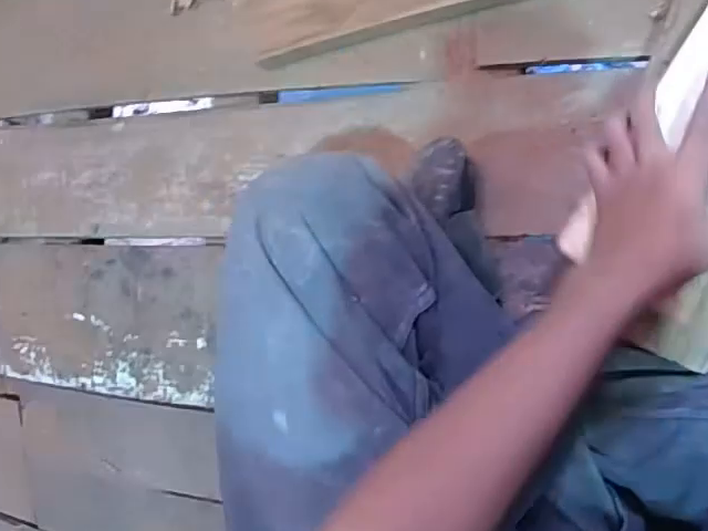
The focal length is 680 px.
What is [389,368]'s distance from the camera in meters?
0.397

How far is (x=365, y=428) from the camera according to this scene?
39.2cm

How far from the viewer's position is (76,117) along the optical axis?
0.838 meters

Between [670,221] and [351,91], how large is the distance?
386 millimetres

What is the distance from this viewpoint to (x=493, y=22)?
0.594 metres

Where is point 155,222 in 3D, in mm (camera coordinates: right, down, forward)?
(-224, -43, 740)

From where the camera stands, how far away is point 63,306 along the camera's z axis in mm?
813

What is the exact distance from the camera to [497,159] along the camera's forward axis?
60.5 cm

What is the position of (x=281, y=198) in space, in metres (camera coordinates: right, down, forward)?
(-0.044, -0.040, 0.408)

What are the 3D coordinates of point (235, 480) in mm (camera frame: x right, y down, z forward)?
(-83, 143, 433)

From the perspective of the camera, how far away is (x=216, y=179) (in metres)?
0.704

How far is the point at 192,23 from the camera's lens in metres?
0.713

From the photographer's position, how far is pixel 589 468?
1.621 feet
